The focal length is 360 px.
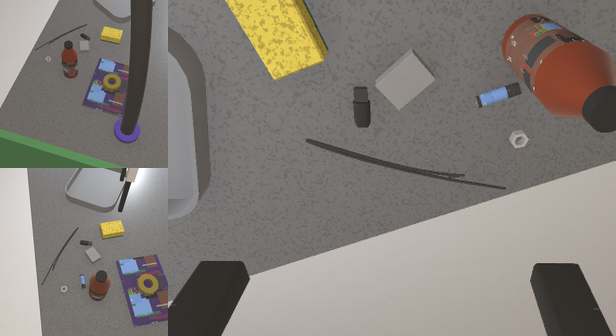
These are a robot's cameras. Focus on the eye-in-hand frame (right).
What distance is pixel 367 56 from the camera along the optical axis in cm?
38.7

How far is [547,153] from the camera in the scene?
18.04 inches

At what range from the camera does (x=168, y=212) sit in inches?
18.28

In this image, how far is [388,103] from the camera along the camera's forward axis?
41.7 cm

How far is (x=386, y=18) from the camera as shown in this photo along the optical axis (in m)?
0.366

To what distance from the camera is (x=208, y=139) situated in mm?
441

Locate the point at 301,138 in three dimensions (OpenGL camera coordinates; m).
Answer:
(-0.108, 0.035, -0.442)

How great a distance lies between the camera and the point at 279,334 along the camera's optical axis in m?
1.804

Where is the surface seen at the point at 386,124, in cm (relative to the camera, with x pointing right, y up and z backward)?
(-0.5, 5.2, -43.2)

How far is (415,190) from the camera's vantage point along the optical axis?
0.489 metres

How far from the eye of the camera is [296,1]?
33.2 centimetres
